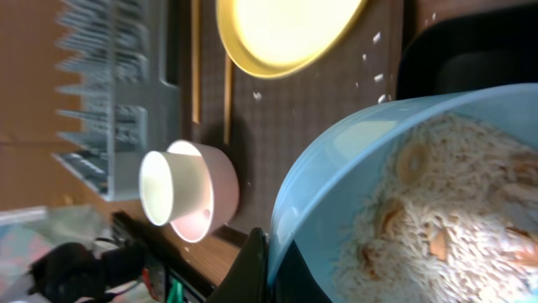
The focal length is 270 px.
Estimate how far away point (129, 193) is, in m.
0.375
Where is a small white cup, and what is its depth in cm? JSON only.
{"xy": [172, 172], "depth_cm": 27.2}
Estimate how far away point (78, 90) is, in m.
0.843
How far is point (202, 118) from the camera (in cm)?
36.9
